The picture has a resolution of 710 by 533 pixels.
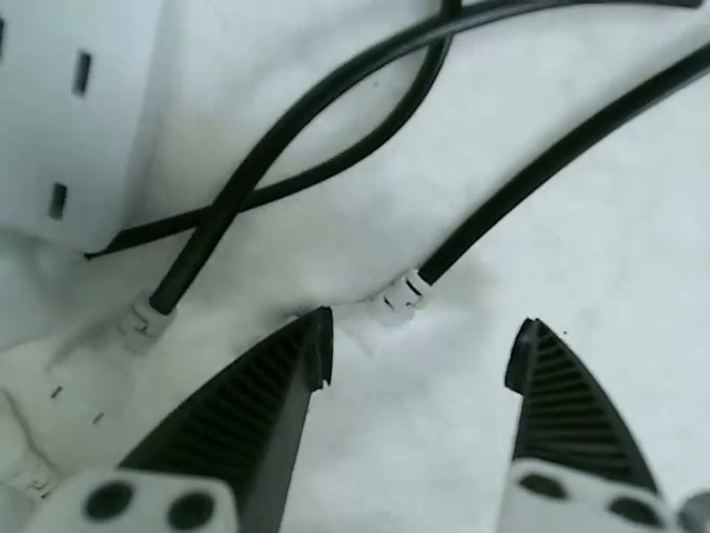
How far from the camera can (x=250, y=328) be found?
12.5 centimetres

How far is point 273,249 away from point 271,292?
1.3 cm

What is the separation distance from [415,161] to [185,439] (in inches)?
2.61

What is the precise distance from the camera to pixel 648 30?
0.086 meters

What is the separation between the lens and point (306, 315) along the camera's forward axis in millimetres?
122

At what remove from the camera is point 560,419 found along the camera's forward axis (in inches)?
3.51

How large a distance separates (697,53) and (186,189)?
0.098 metres

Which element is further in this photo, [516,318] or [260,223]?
[516,318]

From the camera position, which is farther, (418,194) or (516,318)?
(516,318)

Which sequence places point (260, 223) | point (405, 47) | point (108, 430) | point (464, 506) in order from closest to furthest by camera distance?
point (405, 47) → point (260, 223) → point (108, 430) → point (464, 506)

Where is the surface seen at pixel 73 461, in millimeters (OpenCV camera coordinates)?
(-85, 63, 157)

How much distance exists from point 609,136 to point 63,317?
12.6 centimetres

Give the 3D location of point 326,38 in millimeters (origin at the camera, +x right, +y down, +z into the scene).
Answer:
(-4, -37, 85)

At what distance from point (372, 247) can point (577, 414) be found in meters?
0.052

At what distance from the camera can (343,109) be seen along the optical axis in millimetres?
93

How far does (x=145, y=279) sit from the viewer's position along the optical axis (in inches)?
4.53

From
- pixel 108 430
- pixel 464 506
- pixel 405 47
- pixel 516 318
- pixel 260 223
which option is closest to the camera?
pixel 405 47

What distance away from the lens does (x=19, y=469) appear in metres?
0.145

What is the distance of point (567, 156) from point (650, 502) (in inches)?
2.42

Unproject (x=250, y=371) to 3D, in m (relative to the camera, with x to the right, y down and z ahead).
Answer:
(-0.021, 0.024, 0.106)

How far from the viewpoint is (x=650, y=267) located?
11.9cm

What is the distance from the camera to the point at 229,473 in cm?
8.1
